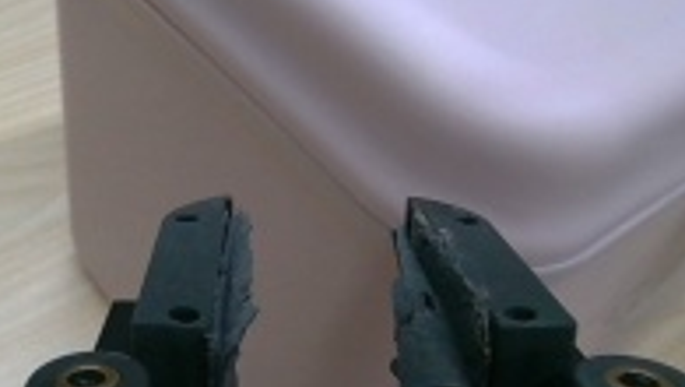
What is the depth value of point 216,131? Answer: Roughly 6.4 inches from the viewpoint.
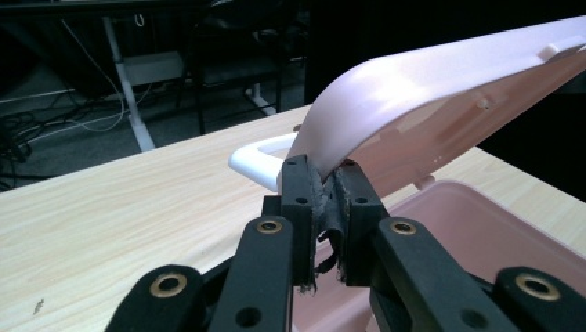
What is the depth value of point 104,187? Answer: Roughly 17.3 inches from the viewpoint.
